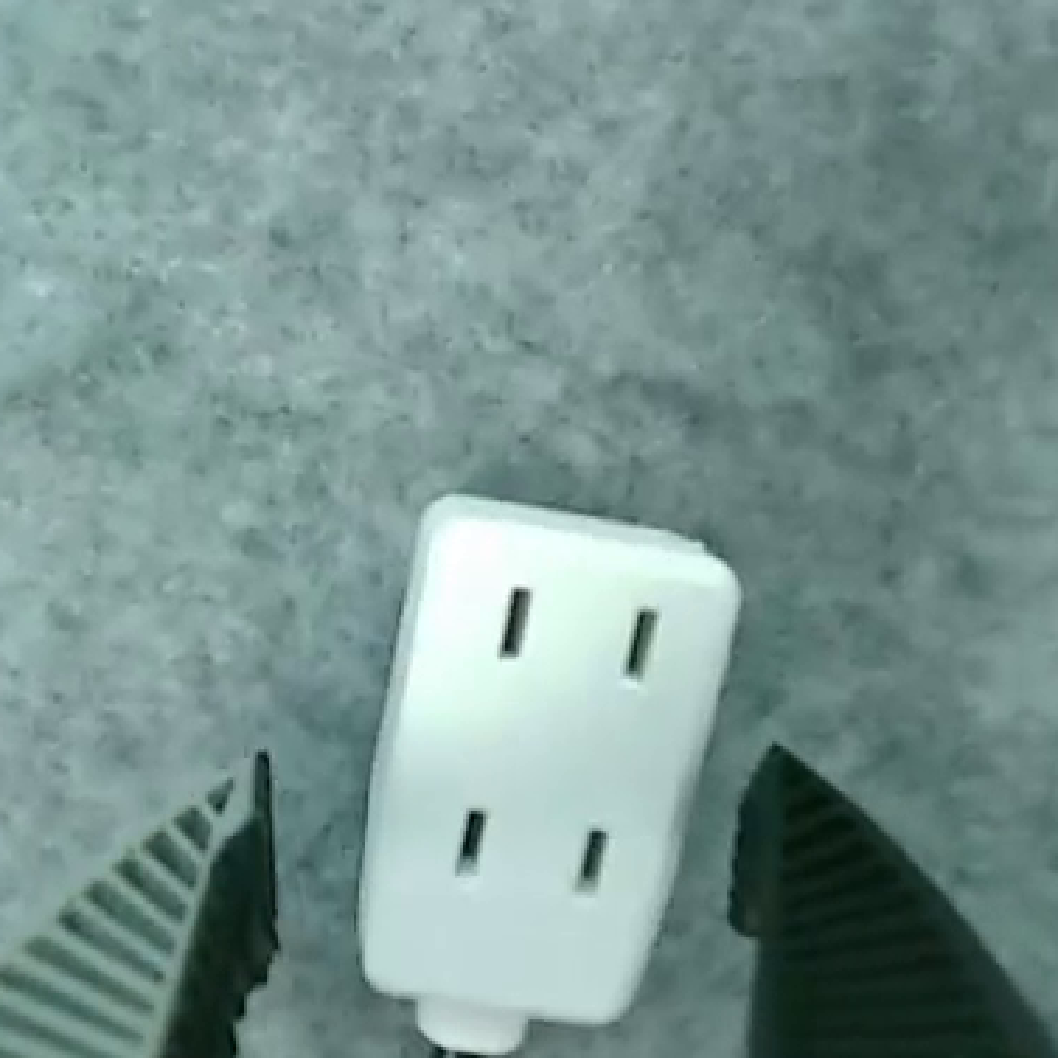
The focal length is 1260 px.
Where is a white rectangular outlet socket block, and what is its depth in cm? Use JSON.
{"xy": [565, 638], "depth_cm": 11.9}
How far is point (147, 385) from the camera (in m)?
0.134
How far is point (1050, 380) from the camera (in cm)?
14.7
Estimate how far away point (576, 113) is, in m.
0.139
